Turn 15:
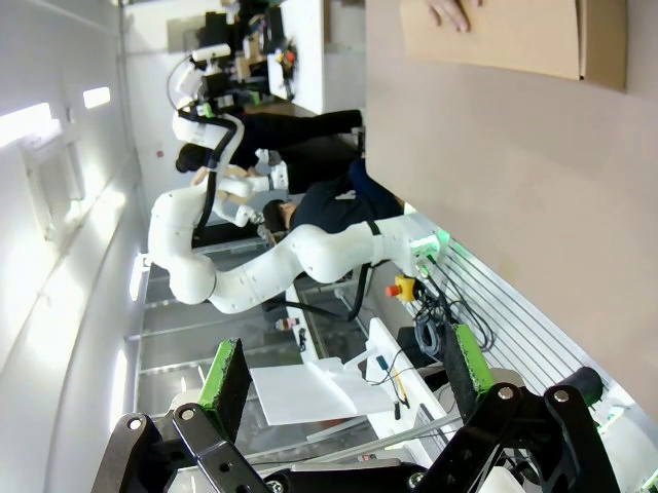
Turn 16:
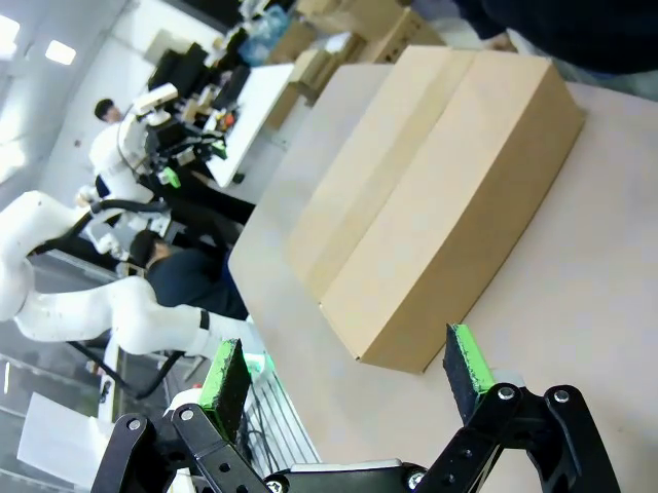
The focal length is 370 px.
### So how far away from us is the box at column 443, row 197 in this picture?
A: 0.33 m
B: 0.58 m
A

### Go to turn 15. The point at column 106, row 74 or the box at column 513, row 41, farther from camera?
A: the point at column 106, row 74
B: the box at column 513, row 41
A

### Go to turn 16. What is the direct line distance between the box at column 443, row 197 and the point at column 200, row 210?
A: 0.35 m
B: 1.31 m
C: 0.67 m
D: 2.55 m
D

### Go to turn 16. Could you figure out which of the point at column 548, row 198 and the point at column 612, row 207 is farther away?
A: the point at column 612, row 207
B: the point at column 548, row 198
B

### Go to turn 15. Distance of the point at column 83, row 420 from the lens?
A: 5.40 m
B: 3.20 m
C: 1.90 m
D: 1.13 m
C

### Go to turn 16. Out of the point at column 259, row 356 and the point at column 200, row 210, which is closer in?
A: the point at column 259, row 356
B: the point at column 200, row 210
A

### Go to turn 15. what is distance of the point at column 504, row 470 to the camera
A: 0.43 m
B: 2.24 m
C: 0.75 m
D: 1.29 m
C

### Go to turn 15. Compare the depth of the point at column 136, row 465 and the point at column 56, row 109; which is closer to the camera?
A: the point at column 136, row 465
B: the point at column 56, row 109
A

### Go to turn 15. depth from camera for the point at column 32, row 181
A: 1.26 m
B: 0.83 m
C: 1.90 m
C

